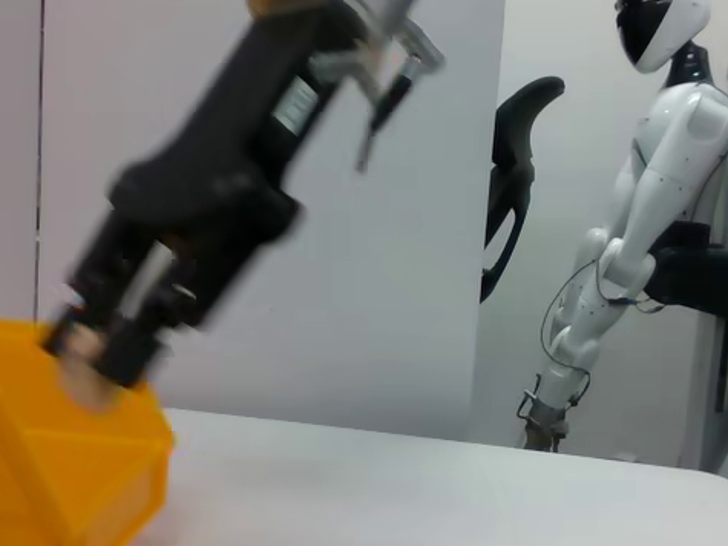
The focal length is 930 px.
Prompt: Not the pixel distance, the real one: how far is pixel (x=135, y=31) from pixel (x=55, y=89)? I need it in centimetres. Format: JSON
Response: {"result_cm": 9}

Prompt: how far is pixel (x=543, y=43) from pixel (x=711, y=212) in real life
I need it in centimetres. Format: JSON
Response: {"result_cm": 74}

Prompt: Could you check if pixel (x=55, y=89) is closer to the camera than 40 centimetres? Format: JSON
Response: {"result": false}

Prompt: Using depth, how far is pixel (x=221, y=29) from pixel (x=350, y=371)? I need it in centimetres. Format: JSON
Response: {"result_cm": 32}

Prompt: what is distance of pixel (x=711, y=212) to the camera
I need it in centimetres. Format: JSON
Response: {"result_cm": 193}

